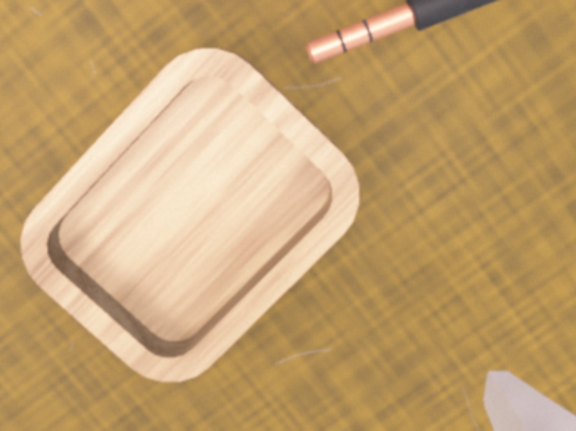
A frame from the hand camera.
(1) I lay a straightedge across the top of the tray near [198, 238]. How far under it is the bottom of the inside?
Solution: 1.2 cm.
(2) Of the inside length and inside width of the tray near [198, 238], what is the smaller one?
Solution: 5.0 cm.
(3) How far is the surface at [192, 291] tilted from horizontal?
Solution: 0 deg.
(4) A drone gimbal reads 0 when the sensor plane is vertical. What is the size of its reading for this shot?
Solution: 77 deg.
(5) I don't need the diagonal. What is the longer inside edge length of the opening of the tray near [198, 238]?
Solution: 6.8 cm.
